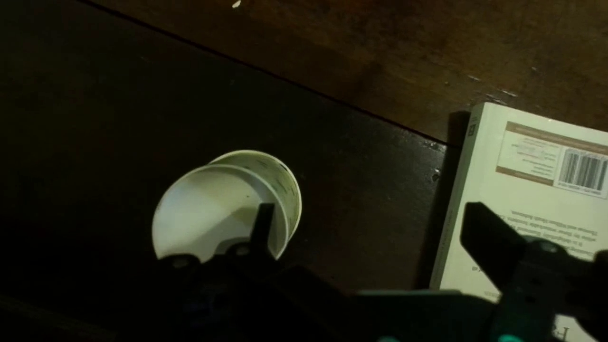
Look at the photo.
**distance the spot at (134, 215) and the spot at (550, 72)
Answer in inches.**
14.3 in

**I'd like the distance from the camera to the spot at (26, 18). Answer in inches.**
10.2 in

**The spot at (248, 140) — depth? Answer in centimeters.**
26.8 cm

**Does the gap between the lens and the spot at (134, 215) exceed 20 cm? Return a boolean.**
true

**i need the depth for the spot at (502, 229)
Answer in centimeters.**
13.2 cm

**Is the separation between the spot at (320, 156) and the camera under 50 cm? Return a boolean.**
true

